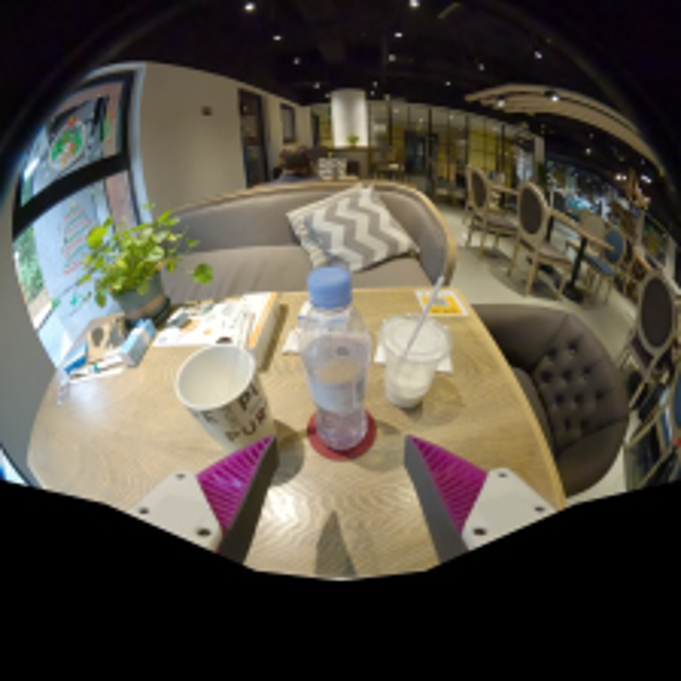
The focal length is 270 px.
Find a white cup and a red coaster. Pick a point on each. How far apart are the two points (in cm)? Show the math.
White cup: at (408, 381), depth ≈ 31.1 cm
Red coaster: at (369, 439), depth ≈ 32.0 cm
Offset across the image ≈ 8.9 cm
Depth offset = 32.0 - 31.1 = 0.9 cm
Straight-line distance = sqrt(offset across the image^2 + depth offset^2) = sqrt(8.9^2 + 0.9^2) = 8.9 cm
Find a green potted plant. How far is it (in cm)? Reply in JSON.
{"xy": [123, 262], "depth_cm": 38.8}
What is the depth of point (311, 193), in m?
1.232
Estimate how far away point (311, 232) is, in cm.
118.6
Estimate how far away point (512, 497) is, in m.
0.070
